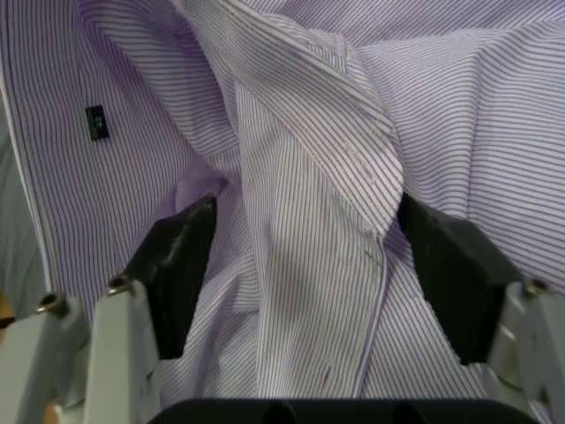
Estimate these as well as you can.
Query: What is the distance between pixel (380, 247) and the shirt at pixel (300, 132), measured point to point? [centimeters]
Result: ~5.8 centimeters
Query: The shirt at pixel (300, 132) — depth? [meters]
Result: That's 0.149 meters.
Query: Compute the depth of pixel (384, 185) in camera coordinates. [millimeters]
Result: The camera is 130 millimeters from pixel (384, 185).
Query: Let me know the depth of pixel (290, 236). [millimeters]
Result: It's 154 millimeters away.
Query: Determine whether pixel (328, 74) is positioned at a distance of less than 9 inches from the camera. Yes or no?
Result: yes
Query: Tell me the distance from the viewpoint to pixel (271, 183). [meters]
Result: 0.163 meters or so.
